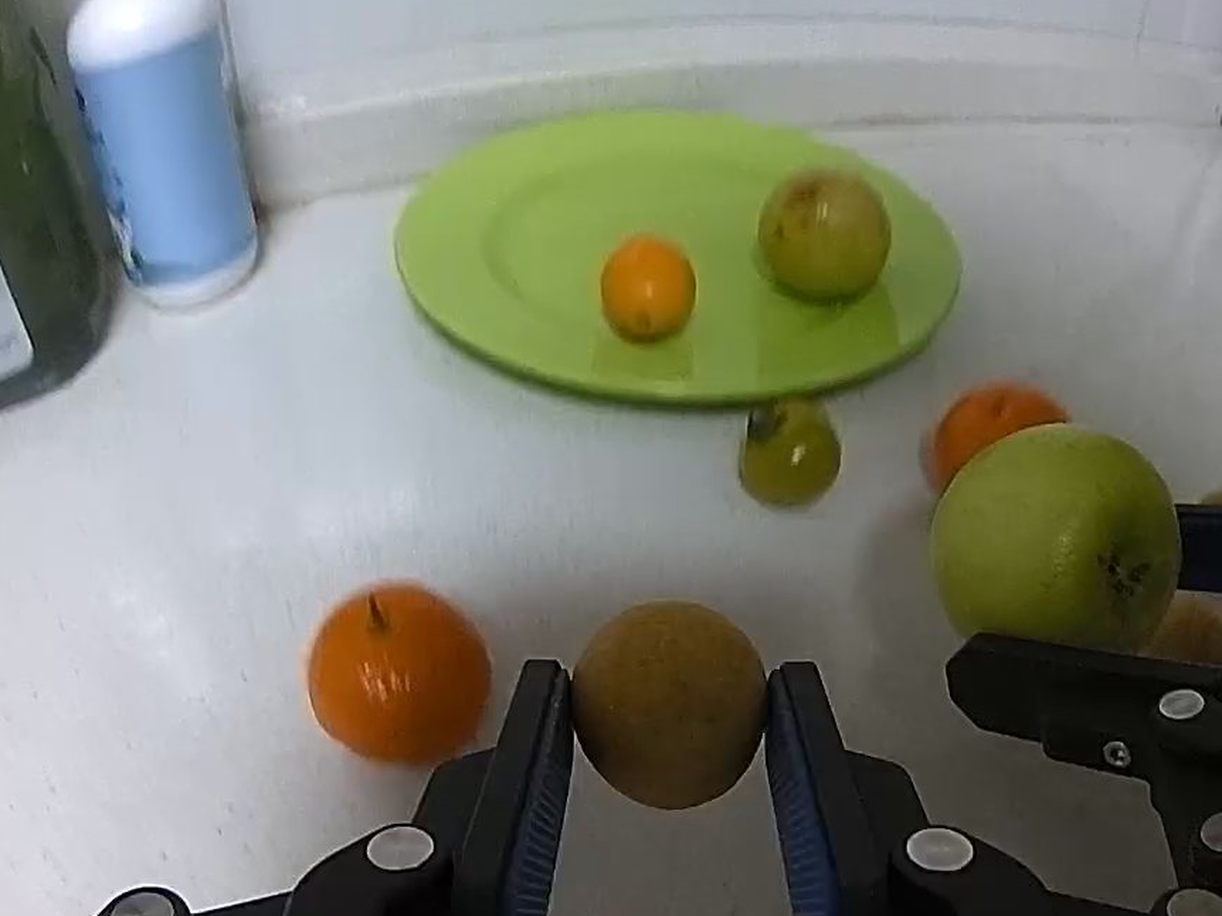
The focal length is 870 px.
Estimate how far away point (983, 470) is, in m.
0.15
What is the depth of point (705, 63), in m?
0.41
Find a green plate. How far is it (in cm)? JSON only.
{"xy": [501, 247], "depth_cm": 33.3}
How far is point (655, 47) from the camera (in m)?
0.41
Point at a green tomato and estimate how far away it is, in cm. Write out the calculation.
Position in the image: (791, 453)
Edge pixels: (789, 400), (789, 506)
Span in the image = 506 - 400 = 106 px
Actual span ≈ 3.0 cm
Distance from the camera = focal length · actual span / span in the image = 870 · 3.0 / 106 = 24.6 cm
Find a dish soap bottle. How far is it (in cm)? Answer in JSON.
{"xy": [146, 36], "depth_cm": 23.3}
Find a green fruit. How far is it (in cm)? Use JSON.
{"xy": [1051, 535], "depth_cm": 13.7}
